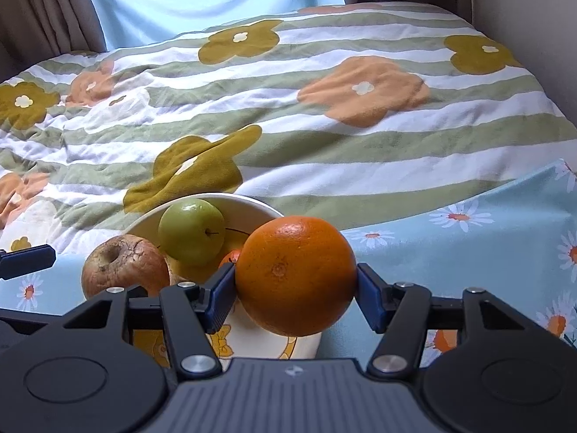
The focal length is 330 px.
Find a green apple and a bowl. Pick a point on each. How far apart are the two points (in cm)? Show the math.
Green apple: pixel (192, 225), depth ≈ 24.3 cm
Bowl: pixel (241, 338), depth ≈ 22.3 cm
Difference in the image plane ≈ 9.1 cm
Depth difference = 24.3 - 22.3 = 2.0 cm
Total distance = √(difference in the image plane² + depth difference²) = √(9.1² + 2.0²) = 9.3 cm
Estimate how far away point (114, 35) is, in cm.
131.6
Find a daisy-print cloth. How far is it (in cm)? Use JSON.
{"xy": [532, 239], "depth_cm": 23.2}
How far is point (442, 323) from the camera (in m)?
0.086
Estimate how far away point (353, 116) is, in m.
0.626
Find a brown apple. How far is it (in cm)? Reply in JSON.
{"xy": [124, 261], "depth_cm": 21.2}
